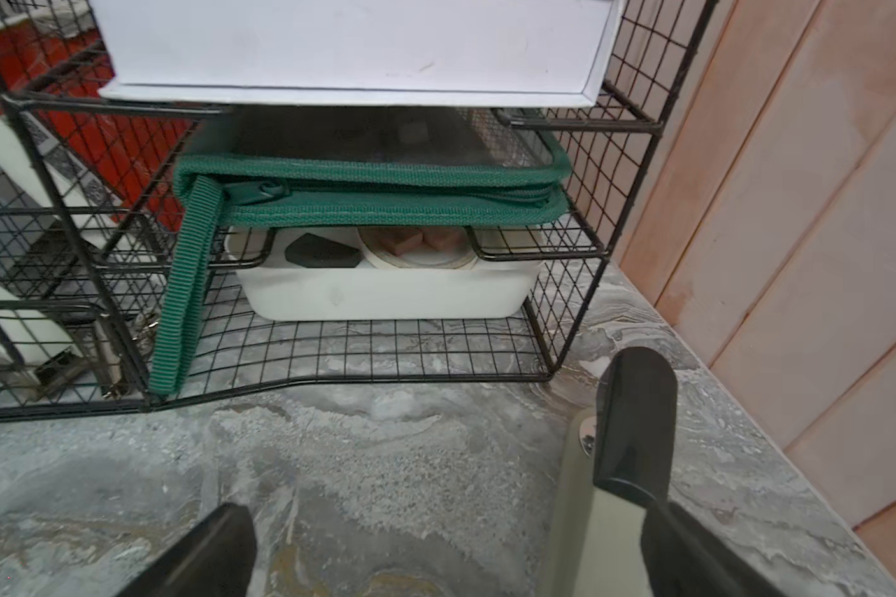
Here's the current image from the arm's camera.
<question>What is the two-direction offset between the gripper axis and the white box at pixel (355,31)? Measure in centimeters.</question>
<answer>Left: 3.4 cm, up: 9.4 cm</answer>
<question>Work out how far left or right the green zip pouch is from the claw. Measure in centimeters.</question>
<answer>Left: 4.2 cm</answer>
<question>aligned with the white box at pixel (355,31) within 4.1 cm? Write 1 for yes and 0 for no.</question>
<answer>0</answer>
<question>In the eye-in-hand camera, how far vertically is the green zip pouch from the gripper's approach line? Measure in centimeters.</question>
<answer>Up: 3.3 cm</answer>
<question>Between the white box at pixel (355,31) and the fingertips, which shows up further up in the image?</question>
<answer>The white box at pixel (355,31)</answer>
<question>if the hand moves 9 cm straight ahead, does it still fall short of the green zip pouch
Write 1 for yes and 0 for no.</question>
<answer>1</answer>
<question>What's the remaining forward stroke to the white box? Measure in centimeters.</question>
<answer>9.5 cm</answer>
